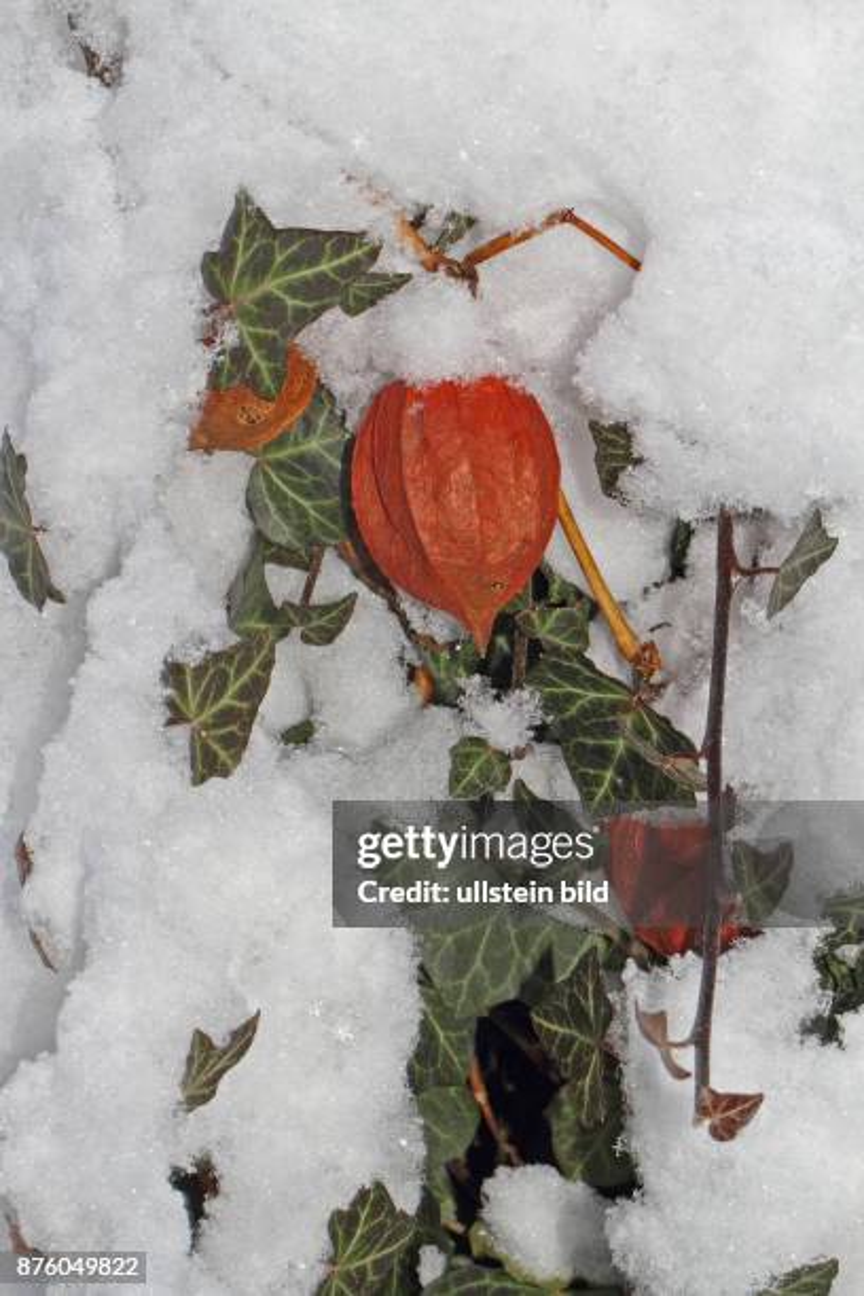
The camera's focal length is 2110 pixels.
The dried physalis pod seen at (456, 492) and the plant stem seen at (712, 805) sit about 88 millimetres from each other.
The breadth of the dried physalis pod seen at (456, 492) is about 42 millimetres.
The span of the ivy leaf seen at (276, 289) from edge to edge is 36 millimetres.
